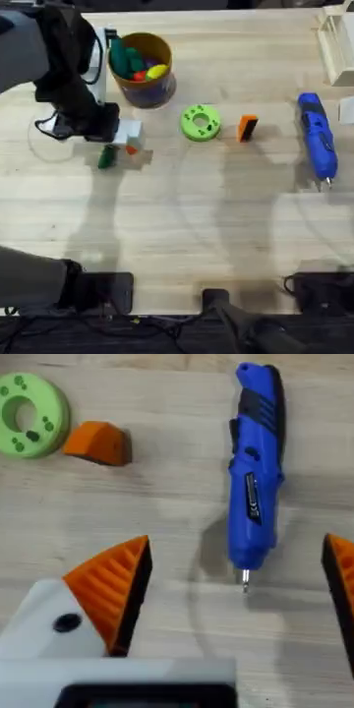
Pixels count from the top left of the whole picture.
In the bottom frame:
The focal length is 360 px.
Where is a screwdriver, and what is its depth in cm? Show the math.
Location: (254, 472)
Edges: (230, 477), (282, 478)
Size in the image = √((282 − 230)² + (478 − 477)²) = 52 px
Real size ≈ 5.2 cm
Depth = focal length × real size / size in the image = 360 × 5.2 / 52 = 36.0 cm
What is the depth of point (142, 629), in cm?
40.0
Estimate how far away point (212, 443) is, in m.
0.386
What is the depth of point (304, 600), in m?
0.388
